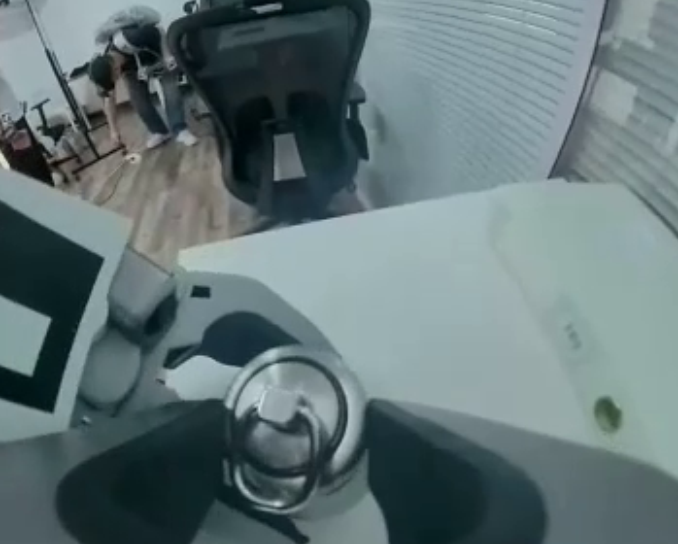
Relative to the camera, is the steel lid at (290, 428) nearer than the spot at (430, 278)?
yes

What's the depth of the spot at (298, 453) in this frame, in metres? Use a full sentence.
Along the camera's viewing axis, the spot at (298, 453) is 0.092 metres out.

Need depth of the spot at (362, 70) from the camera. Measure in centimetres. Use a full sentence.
The spot at (362, 70) has a depth from the camera of 110.0 centimetres.

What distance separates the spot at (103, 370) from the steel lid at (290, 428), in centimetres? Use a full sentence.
The distance of the spot at (103, 370) from the steel lid at (290, 428) is about 6.7 centimetres.

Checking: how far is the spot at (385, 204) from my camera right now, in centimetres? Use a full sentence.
The spot at (385, 204) appears at a camera distance of 129.2 centimetres.

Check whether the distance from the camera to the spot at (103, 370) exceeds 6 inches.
no

